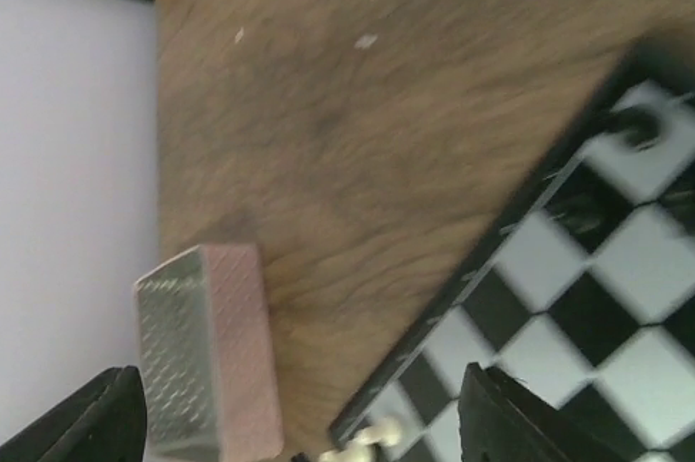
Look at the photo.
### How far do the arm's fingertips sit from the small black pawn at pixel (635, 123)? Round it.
about 18 centimetres

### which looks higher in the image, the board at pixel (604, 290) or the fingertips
the board at pixel (604, 290)

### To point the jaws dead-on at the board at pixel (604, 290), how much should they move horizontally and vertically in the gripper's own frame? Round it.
right by 12 centimetres / down by 5 centimetres

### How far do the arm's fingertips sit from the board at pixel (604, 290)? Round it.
about 17 centimetres

